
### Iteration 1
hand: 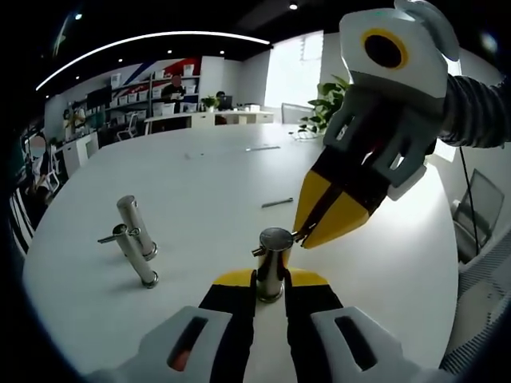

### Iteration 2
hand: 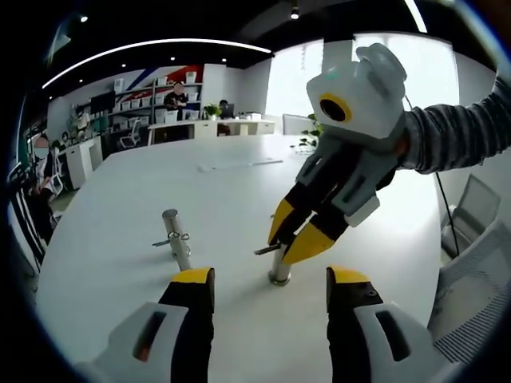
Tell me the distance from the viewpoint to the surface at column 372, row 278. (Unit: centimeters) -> 18
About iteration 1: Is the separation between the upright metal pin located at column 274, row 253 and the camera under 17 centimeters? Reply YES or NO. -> YES.
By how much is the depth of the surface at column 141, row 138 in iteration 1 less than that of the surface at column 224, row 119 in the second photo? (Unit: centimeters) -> 239
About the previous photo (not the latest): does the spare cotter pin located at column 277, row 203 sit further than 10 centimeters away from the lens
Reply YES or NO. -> YES.
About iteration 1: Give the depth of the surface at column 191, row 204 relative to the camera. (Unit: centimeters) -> 22
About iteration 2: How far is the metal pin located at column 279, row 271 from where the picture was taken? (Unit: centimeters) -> 17
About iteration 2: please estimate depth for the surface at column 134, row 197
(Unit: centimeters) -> 29
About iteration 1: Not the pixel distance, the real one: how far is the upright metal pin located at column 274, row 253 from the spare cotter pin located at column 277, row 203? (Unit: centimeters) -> 16
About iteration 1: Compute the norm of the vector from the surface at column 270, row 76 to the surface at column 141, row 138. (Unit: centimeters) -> 413
